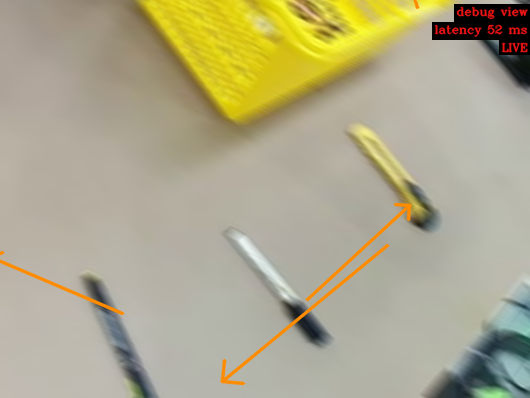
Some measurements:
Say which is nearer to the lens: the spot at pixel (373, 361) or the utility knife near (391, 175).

The spot at pixel (373, 361)

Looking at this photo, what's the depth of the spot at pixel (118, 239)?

579 mm

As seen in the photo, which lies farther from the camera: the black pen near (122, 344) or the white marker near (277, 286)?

The white marker

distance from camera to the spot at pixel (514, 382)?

926 mm

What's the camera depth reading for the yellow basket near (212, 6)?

586 mm

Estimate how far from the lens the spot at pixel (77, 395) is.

505 mm

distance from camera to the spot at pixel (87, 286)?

549 mm

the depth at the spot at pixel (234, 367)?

579 mm

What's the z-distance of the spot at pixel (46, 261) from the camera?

539 mm

